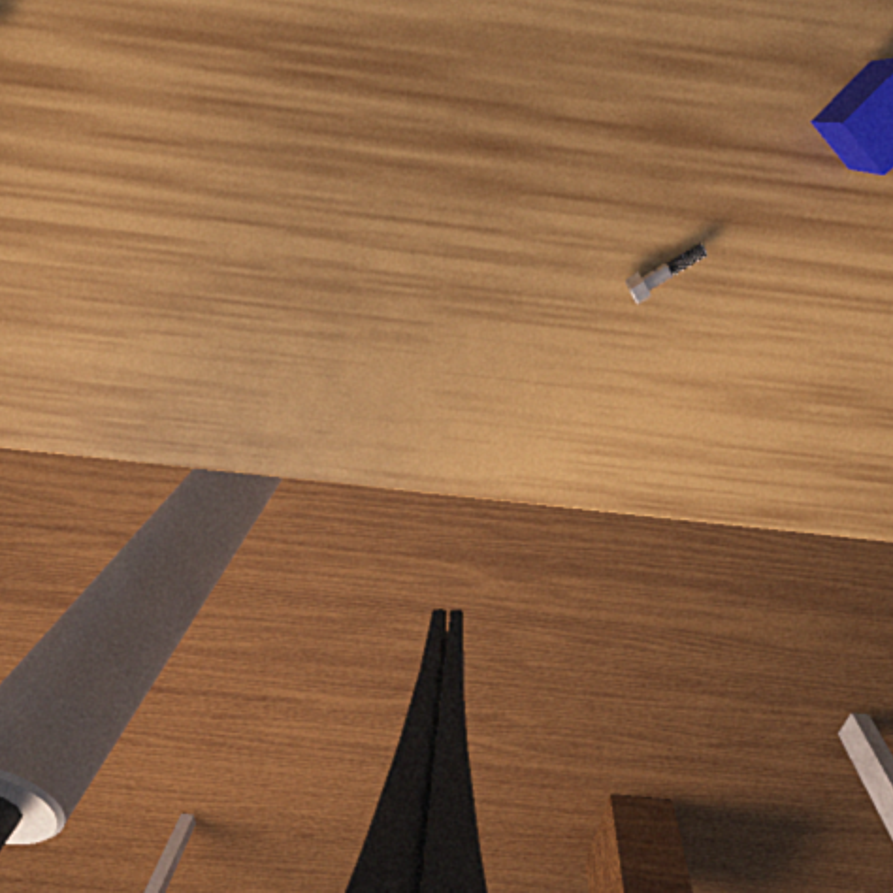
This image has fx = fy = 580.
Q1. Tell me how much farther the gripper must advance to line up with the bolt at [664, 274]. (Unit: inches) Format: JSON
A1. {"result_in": 4.6}

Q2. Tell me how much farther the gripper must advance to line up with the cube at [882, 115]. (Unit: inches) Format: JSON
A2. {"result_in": 4.0}

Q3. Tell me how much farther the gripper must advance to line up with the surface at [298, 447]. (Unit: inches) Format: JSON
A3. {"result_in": 5.1}

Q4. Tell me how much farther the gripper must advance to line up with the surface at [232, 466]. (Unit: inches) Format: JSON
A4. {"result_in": 5.1}

